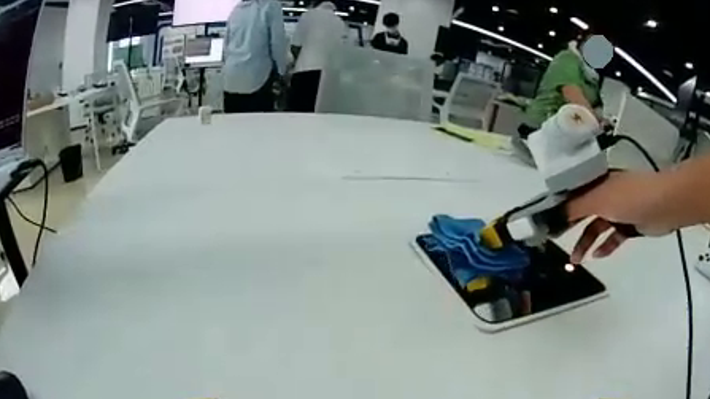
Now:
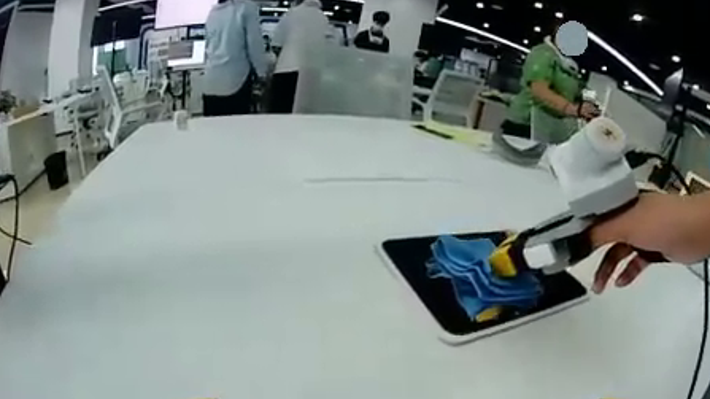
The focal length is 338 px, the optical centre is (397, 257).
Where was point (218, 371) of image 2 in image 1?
[254, 354]
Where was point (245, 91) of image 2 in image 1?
[266, 89]
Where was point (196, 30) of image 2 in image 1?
[213, 28]
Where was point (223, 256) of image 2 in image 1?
[254, 247]
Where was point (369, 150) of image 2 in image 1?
[390, 150]
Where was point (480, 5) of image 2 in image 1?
[496, 9]
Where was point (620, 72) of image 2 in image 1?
[634, 78]
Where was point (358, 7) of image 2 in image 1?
[374, 8]
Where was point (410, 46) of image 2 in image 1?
[427, 49]
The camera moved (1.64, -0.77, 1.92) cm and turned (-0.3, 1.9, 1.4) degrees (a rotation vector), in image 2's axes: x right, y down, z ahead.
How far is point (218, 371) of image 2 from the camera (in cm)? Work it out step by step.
Match in image 1: (254, 354)
Lens distortion: too large to triangulate
Depth ≈ 21.8 cm
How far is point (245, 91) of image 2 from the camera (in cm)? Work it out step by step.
Match in image 1: (266, 89)
Lens distortion: too large to triangulate
Depth ≈ 195.6 cm
